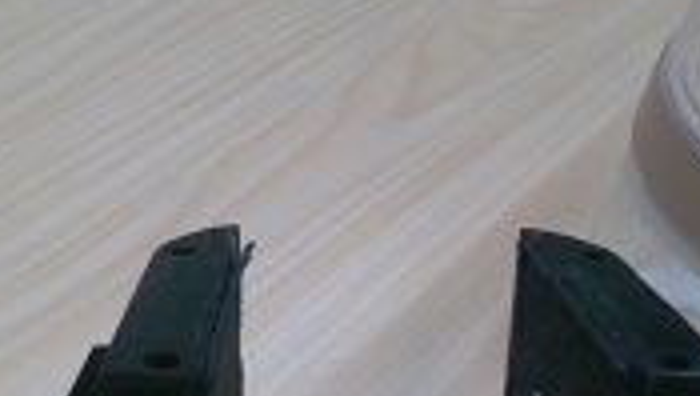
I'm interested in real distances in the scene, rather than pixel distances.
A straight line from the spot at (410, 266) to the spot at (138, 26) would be 6.1 in long.
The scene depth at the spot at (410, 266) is 9.8 in.
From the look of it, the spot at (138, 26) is 13.2 in from the camera.
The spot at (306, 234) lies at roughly 10.1 in from the camera.
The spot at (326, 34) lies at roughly 13.3 in from the camera.
